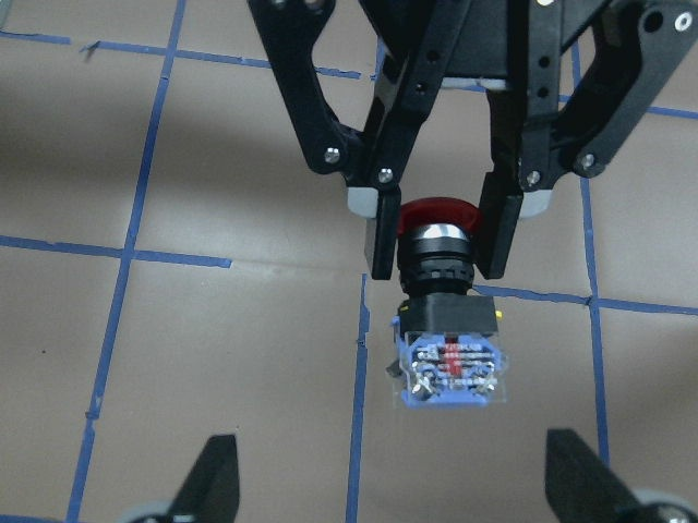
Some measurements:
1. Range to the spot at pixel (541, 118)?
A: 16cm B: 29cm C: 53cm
A: 16cm
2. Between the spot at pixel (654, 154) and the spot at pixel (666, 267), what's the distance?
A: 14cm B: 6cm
A: 14cm
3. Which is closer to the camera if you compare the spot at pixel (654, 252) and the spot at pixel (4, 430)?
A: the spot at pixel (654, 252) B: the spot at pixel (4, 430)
B: the spot at pixel (4, 430)
